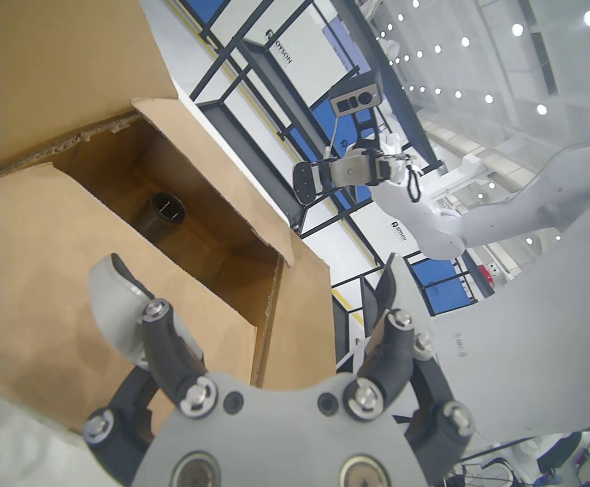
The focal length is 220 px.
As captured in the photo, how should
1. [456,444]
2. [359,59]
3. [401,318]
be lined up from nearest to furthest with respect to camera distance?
1. [456,444]
2. [401,318]
3. [359,59]

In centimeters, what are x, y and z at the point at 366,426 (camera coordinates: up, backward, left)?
(-4.3, -5.1, -2.0)

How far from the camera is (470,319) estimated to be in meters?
0.358

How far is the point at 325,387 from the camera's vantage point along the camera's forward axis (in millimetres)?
60

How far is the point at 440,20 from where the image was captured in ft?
13.035

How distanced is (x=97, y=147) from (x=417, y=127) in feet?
3.083

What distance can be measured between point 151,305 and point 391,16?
22.713 feet

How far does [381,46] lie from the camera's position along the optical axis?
64.2 centimetres

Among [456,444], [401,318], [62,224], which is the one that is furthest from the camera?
[62,224]

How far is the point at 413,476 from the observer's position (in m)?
0.043

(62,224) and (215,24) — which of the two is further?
(215,24)

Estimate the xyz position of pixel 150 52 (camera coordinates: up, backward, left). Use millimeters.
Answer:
(209, -221, 140)

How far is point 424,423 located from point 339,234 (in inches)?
120.50

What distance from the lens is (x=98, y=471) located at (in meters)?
0.190

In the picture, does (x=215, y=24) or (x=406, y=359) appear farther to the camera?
(x=215, y=24)

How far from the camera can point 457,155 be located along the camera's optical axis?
469.2 cm

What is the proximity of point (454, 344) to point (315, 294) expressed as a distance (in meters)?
0.246

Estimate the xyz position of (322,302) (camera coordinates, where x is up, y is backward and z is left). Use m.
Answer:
(-0.084, -0.337, -0.062)

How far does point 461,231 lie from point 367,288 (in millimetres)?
1284

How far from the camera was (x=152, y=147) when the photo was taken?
30.6cm

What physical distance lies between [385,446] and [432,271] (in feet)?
12.821

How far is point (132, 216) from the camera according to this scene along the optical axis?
32.0 cm
